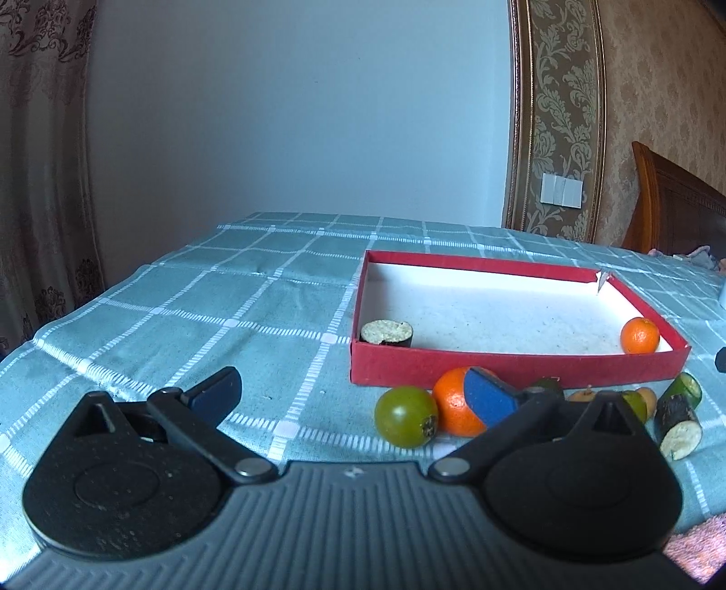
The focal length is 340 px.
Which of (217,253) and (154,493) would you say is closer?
(154,493)

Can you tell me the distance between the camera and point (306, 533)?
4.3 cm

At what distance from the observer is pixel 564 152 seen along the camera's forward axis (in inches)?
31.89

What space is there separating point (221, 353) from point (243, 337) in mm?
28

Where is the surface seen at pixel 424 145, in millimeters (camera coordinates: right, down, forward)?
(195, -384, 845)

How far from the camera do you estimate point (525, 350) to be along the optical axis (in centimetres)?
25.5

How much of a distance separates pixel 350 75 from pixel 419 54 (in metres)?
0.200

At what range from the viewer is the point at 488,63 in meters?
0.744

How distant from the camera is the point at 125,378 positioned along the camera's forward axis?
198mm

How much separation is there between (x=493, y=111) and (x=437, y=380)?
2.948ft

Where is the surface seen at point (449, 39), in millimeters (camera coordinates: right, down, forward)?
(268, -686, 721)

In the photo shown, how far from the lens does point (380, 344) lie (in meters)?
0.206

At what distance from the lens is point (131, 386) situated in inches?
7.54

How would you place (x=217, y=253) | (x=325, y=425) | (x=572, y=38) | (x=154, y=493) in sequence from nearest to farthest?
1. (x=154, y=493)
2. (x=325, y=425)
3. (x=217, y=253)
4. (x=572, y=38)

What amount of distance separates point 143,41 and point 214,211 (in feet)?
1.960

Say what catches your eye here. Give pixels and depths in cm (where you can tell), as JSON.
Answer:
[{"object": "large orange", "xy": [453, 401], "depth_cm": 16.9}, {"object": "counter", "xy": [181, 317], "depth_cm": 28.6}, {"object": "red box", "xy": [499, 368]}, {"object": "green tomato", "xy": [405, 417], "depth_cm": 15.7}, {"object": "small orange", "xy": [640, 336], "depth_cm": 22.0}]

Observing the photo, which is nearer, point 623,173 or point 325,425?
point 325,425

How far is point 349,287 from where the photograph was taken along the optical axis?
36.9 centimetres
